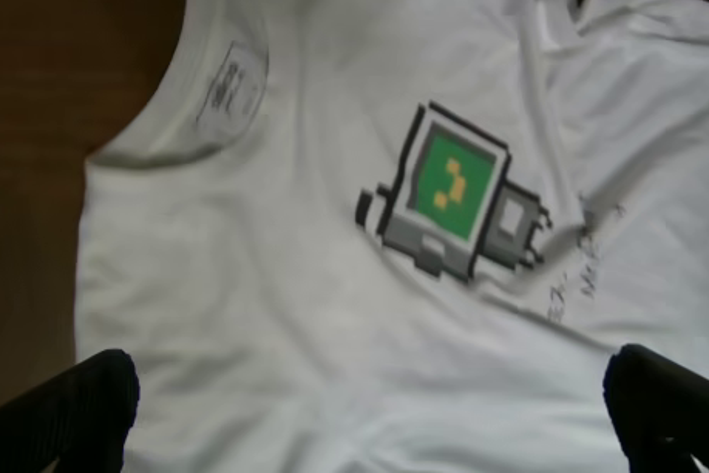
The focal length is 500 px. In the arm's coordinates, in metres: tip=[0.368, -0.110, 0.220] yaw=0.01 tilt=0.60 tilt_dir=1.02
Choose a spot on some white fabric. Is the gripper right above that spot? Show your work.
White fabric: at (329, 362)
Where the gripper would land: (246, 263)
Offset right in the image ≈ 0.053 m
Offset up in the image ≈ -0.065 m
Image right, in the arm's axes = (cos(yaw), sin(yaw)) = (cos(0.01), sin(0.01)) = (1.000, 0.010)
Image up, in the arm's axes = (-sin(yaw), cos(yaw)) = (-0.010, 1.000)
Move = offset right × image right + offset up × image up = 0.053 × (1.000, 0.010) + (-0.065) × (-0.010, 1.000) = (0.054, -0.064) m
Target = tip + move = (0.368, -0.110) + (0.054, -0.064) = (0.422, -0.174) m
Length of the move = √(0.054² + (-0.064)²) = 0.084 m
Lined up (within 0.02 m)? 0.084 ≥ 0.02, so no
